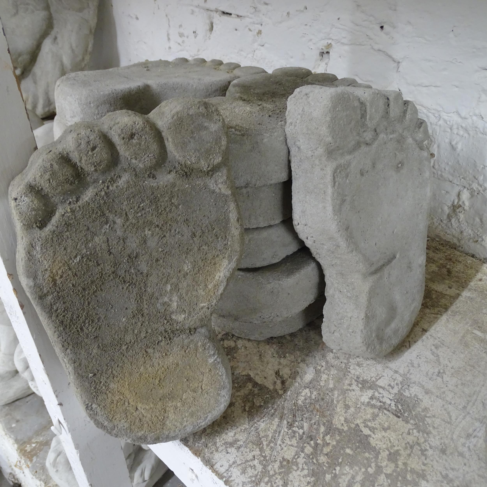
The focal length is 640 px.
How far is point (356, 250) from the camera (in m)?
0.685
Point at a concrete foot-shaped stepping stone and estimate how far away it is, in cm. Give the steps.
Location: (134, 264)
Edge pixels: (124, 111), (146, 442)
Apparent span = √((146 - 124)² + (442 - 111)²) = 332 px
Actual span ≈ 31.0 cm
Distance from the camera = focal length · actual span / apparent span = 640 · 31.0 / 332 = 59.8 cm
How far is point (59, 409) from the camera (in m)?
0.736
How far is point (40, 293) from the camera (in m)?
0.566
